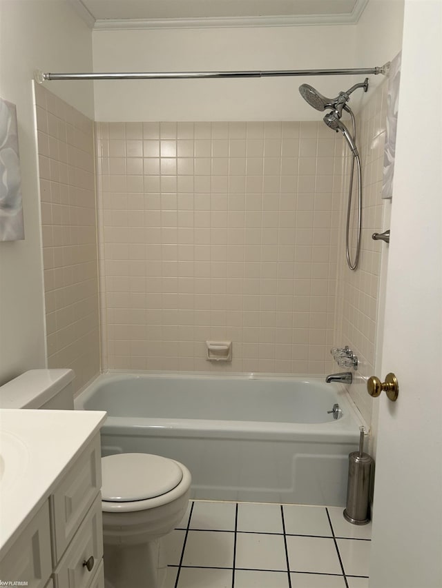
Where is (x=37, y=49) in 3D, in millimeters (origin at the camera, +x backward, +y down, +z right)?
(-1879, -1082, -809)

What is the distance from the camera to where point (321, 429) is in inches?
80.1

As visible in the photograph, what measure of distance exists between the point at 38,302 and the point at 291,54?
1.96m

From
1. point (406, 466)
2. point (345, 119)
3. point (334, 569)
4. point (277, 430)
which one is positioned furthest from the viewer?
point (345, 119)

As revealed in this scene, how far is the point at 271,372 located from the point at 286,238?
86 cm

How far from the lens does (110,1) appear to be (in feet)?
7.43

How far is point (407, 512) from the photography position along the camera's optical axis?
2.83 feet

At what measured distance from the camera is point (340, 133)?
2508 mm

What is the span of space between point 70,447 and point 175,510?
73 cm

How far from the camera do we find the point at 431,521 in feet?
2.46

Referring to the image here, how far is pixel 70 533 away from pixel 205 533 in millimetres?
1105

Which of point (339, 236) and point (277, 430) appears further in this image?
point (339, 236)

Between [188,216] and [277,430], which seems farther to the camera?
[188,216]

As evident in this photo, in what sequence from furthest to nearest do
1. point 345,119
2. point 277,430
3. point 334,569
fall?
1. point 345,119
2. point 277,430
3. point 334,569

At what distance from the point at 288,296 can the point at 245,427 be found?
0.93 metres

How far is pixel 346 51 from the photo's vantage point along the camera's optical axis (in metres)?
2.44

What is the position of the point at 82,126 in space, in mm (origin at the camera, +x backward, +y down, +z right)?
(-2412, -951, -784)

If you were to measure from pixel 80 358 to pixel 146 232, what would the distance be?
855 millimetres

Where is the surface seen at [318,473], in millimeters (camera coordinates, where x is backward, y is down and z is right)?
(-2059, 868, 473)

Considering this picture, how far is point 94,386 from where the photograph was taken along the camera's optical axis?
8.36 feet

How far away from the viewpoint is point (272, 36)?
2447mm

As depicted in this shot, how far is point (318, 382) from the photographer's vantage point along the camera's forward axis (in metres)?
2.62

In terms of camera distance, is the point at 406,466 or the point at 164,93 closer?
the point at 406,466
